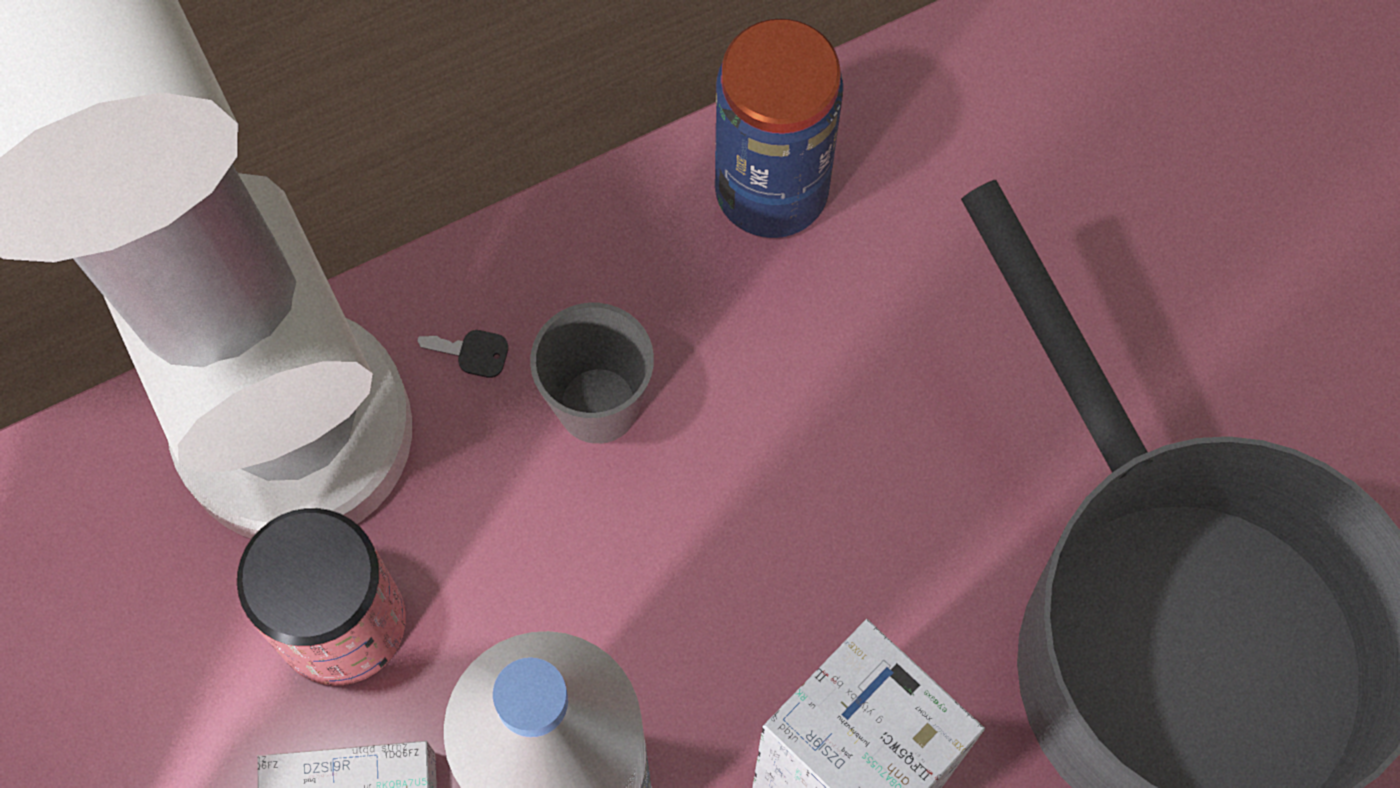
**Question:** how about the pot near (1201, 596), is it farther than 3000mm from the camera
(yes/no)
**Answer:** no

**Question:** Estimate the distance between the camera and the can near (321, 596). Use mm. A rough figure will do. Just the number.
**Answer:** 1056

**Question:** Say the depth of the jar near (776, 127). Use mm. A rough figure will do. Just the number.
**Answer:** 1105

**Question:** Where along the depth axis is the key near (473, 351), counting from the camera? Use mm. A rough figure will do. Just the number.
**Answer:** 1215

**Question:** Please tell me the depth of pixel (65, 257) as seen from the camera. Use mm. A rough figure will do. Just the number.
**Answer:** 786

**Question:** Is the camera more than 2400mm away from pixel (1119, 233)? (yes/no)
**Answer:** no

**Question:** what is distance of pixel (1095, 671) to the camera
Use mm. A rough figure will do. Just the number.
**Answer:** 1151

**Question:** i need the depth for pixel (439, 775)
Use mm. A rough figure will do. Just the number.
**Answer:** 1135

